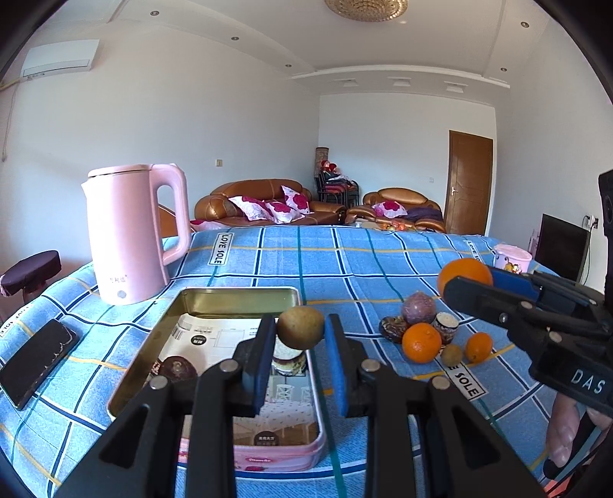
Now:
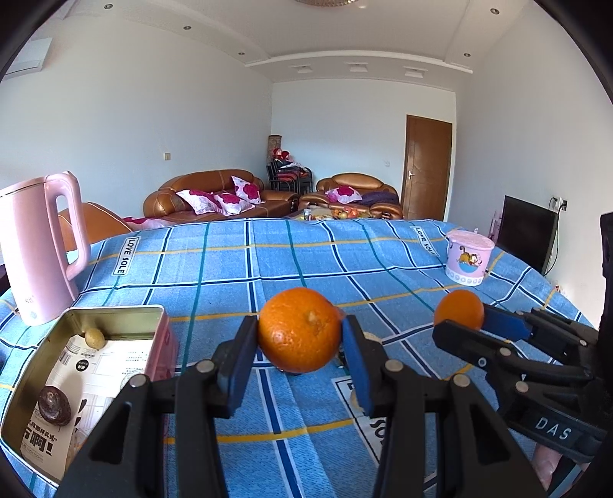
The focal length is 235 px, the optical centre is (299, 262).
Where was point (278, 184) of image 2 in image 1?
[325, 195]
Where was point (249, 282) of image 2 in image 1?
[344, 277]
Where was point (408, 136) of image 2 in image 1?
[451, 152]
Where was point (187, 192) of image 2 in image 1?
[239, 198]
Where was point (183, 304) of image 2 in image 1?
hidden
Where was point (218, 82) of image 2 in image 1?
[266, 93]
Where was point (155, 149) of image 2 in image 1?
[207, 156]
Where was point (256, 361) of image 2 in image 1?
[368, 333]
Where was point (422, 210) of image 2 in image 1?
[464, 227]
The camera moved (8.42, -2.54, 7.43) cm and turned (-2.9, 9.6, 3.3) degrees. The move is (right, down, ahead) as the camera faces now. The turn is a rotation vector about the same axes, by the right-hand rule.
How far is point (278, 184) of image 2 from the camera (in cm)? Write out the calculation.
Same point in image 1: (325, 195)
Lens distortion: small
Corrected for the turn = (325, 195) rotated by (2.9, -9.6, -3.3) degrees = (281, 182)
Shift in x = 281 - 278 = 3 px, too small to triangulate
Estimated depth ~ 388.9 cm
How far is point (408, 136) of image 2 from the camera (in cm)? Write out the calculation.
Same point in image 1: (451, 152)
Lens distortion: too large to triangulate
Estimated depth ~ 345.9 cm
